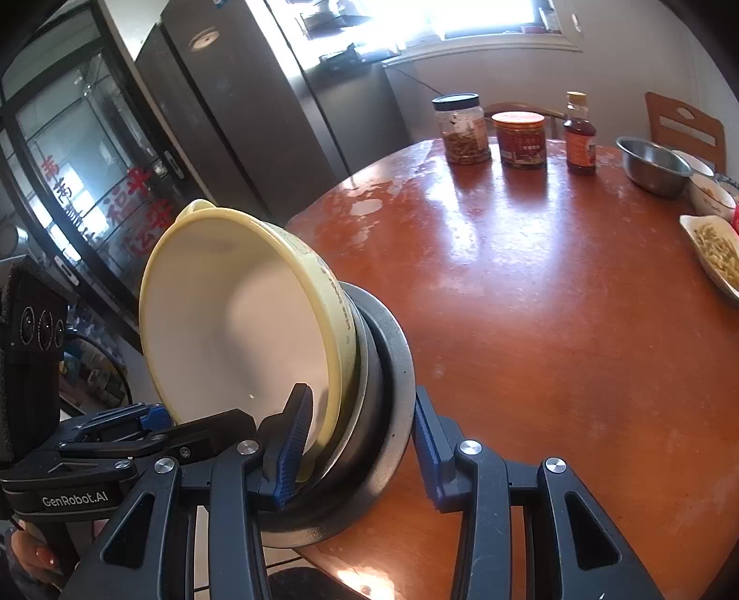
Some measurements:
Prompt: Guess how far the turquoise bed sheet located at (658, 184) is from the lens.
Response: not in this picture

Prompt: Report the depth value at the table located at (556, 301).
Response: 9.7 inches

